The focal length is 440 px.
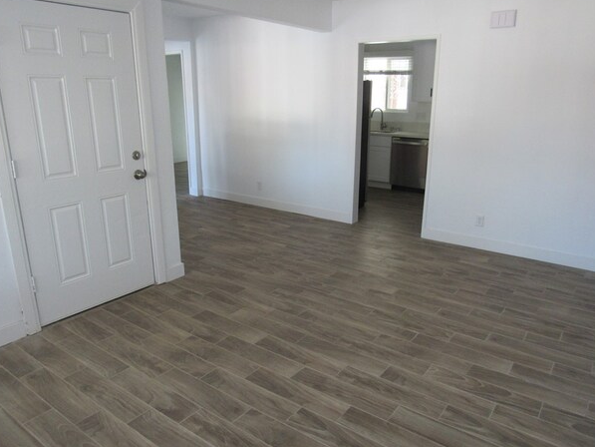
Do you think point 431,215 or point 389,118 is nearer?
point 431,215

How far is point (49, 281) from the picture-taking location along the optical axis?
311 centimetres

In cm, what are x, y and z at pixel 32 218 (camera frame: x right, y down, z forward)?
(-175, -4, 296)

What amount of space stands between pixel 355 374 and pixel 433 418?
1.68ft

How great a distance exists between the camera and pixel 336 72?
17.5ft

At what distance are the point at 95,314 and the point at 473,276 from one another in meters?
3.19

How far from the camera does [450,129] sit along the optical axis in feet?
15.3

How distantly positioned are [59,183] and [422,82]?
5369 millimetres

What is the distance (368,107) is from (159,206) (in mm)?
3374

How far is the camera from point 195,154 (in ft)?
23.0

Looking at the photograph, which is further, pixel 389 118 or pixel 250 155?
pixel 389 118

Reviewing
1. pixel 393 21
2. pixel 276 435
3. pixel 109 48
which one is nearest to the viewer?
pixel 276 435

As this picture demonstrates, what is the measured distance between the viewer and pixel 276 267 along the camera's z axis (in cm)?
423

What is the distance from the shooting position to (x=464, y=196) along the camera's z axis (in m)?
4.72

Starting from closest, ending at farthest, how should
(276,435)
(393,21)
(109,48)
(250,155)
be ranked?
(276,435)
(109,48)
(393,21)
(250,155)

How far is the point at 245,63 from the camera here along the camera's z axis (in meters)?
6.11

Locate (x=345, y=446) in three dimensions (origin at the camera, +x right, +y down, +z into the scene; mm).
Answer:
(226, 1050, 2086)

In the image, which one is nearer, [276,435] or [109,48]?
[276,435]

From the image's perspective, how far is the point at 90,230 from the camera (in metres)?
3.31

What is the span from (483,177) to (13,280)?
13.8 feet

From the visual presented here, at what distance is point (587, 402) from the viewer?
2.38 metres

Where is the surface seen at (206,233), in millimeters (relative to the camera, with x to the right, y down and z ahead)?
(-1062, 123, 5228)

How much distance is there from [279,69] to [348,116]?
1.21m
